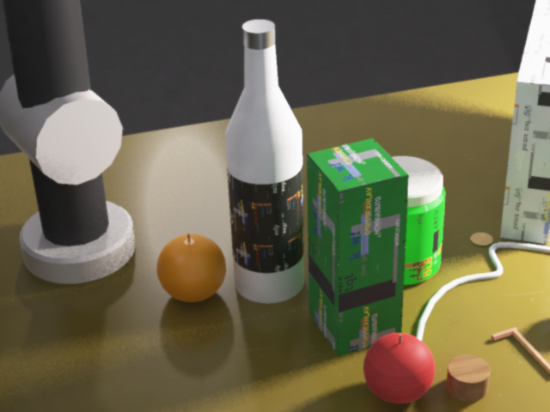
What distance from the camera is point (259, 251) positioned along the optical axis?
1096mm

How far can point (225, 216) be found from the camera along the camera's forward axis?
1.271 meters

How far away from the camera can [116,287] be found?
3.820ft

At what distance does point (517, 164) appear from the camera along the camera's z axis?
1.160m

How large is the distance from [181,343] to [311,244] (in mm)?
168

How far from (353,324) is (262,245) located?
0.126 meters

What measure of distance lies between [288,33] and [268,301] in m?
2.328

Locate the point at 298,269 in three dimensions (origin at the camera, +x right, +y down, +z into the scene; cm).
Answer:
(2.5, 6.8, 113.0)

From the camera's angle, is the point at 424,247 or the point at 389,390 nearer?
the point at 389,390

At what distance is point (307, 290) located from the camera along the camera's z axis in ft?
3.770

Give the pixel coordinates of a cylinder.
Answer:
[467,378]

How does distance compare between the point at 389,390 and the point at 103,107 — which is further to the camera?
the point at 103,107

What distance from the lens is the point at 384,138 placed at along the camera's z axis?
1.412 metres

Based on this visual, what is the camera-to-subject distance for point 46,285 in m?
1.171

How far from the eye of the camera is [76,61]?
1.067 meters

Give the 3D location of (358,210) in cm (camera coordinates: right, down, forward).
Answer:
(7.6, 0.4, 97.1)

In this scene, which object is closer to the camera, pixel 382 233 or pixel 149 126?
pixel 382 233

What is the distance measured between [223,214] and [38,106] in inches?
11.38
